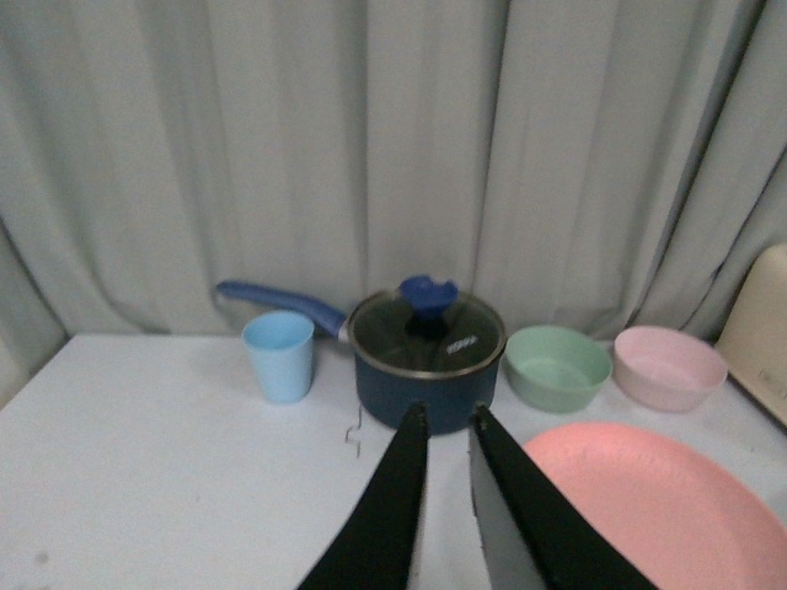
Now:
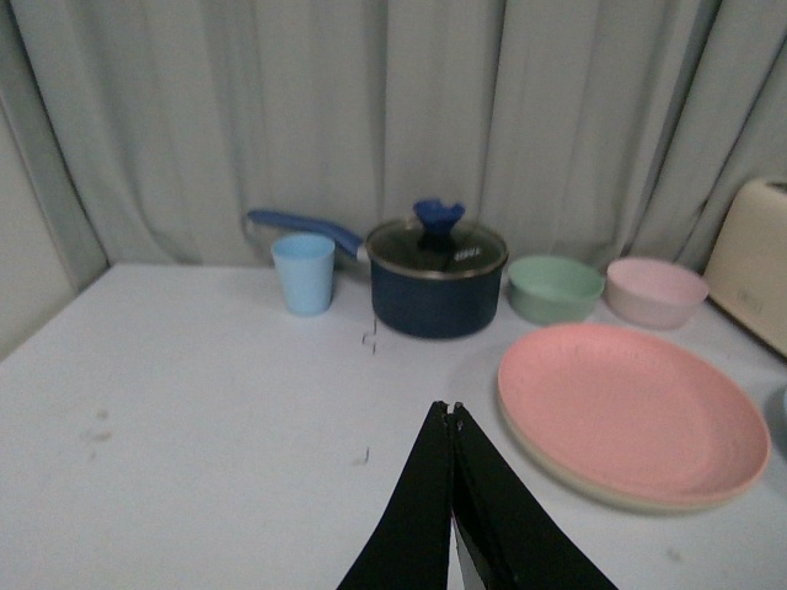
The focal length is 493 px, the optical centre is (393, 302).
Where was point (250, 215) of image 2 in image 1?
[219, 288]
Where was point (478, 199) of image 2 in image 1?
[473, 267]
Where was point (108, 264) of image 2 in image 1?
[67, 336]
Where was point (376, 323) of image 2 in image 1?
[361, 414]
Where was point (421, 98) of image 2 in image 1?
[407, 166]
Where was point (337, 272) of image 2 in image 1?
[318, 346]
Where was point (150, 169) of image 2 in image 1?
[105, 239]
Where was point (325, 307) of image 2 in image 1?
[304, 394]
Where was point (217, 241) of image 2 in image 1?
[184, 313]
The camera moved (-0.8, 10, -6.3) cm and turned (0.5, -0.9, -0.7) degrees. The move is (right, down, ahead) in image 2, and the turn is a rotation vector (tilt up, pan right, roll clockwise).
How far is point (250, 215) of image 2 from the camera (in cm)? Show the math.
Same point in image 1: (219, 288)
Lens distortion: small
Corrected for the turn = (219, 288) rotated by (-0.5, 0.9, 0.7) degrees = (228, 290)
Shift in y = 290 - 215 = 75 px
Pixels from centre = 290 - 302 = -12 px
Depth = (focal length * move down - pixels from centre * move ahead) / shift = (493 * 10 - (-12) * (-6.3)) / 75 = (4930 - 75.6) / 75 = 4854.4 / 75 = 64.7 cm
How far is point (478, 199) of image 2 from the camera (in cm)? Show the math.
Same point in image 1: (473, 267)
Lens distortion: small
Corrected for the turn = (473, 267) rotated by (-0.5, 0.9, 0.7) degrees = (481, 272)
Shift in y = 272 - 199 = 73 px
Pixels from centre = 272 - 302 = -30 px
Depth = (focal length * move down - pixels from centre * move ahead) / shift = (493 * 10 - (-30) * (-6.3)) / 73 = (4930 - 189) / 73 = 4741 / 73 = 64.9 cm
